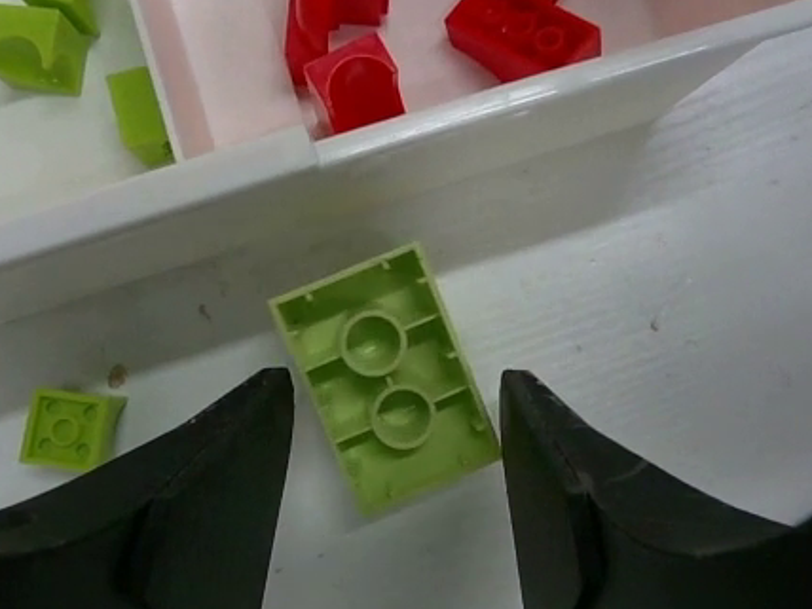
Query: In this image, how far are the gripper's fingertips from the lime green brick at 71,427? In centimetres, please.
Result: roughly 7.3 centimetres
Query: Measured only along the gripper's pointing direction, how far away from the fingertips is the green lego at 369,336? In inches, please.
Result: roughly 0.3 inches
